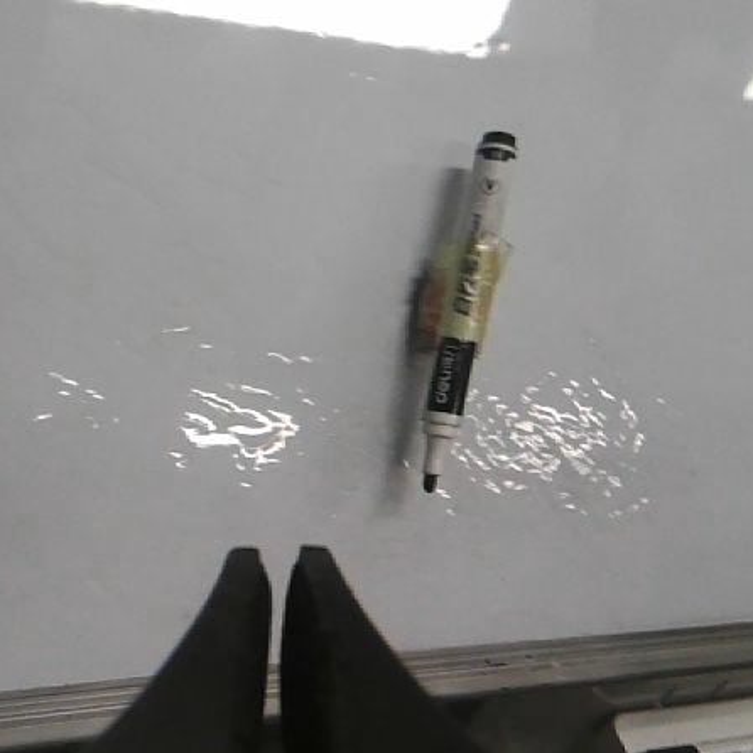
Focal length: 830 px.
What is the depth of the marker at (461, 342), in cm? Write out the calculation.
Real size ≈ 13.5 cm
Endpoints: (434, 489), (500, 133)
Size in pixels = √((500 − 434)² + (489 − 133)²) = 362 px
Depth = focal length × real size ÷ size in pixels = 830 × 13.5 ÷ 362 = 31.0 cm
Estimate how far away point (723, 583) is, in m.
0.381
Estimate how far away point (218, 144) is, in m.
0.299
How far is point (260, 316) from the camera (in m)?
0.306
